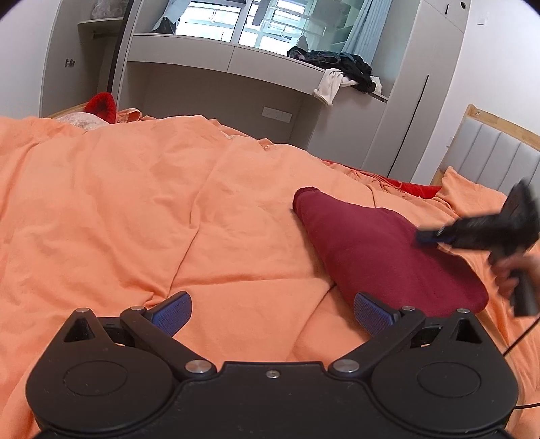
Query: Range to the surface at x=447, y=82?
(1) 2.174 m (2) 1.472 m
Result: 2
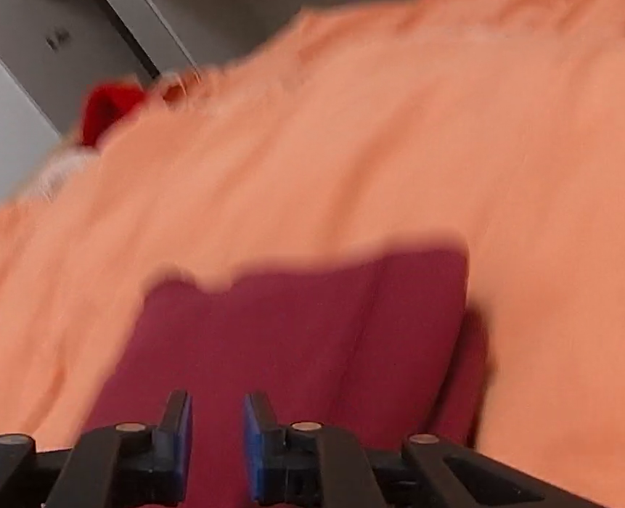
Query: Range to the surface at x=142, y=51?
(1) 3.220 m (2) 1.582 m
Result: 2
